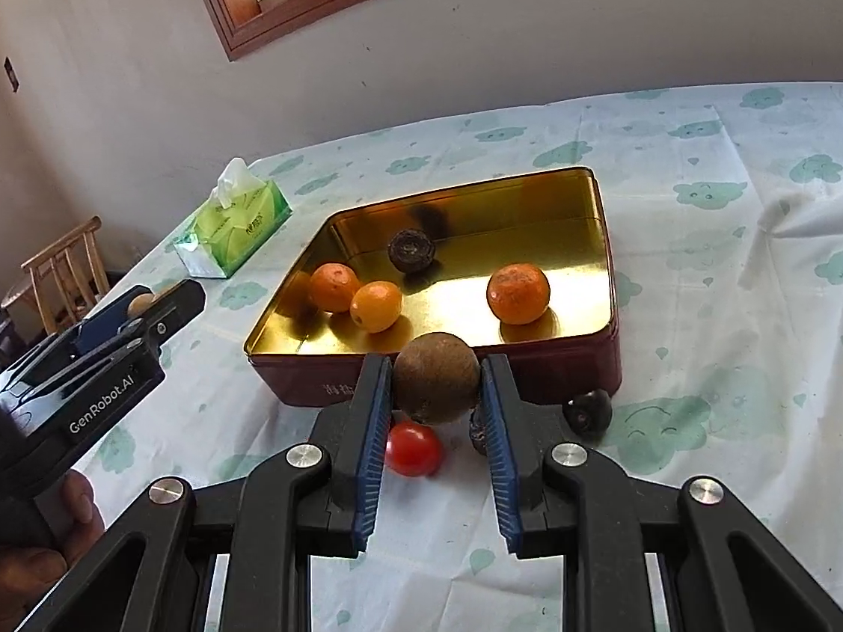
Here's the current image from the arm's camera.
Can I get the width of the round fruit at column 518, row 290? In inches, please. Answer in a sentence. That'd be about 1.6in.
The dark wrinkled fruit at column 410, row 250 — depth? In inches, please. Answer in a sentence. It's 14.8in away.
Tell me the distance from the camera to the round fruit at column 518, row 290. In inches, please. Tell me briefly. Looks like 11.2in.
